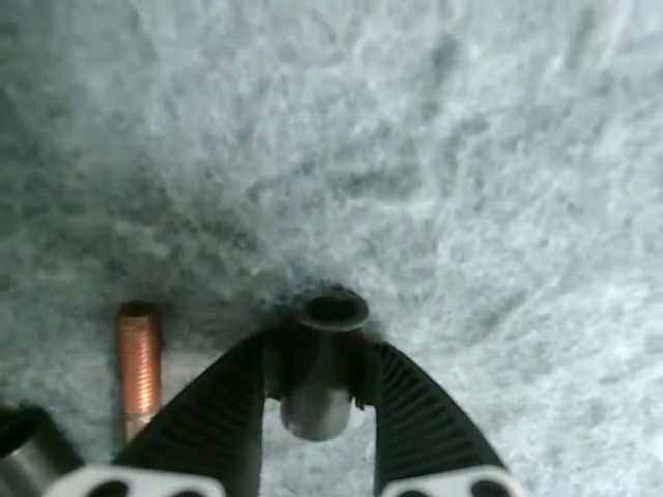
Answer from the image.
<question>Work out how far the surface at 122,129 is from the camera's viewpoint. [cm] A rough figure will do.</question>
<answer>8 cm</answer>
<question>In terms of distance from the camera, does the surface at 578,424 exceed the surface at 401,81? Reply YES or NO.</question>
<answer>YES</answer>
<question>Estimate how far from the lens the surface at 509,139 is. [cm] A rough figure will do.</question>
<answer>9 cm</answer>
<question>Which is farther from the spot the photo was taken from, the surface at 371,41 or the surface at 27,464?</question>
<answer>The surface at 27,464</answer>
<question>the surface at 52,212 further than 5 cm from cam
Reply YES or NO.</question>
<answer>YES</answer>
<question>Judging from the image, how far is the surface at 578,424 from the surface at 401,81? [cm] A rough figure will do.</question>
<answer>10 cm</answer>
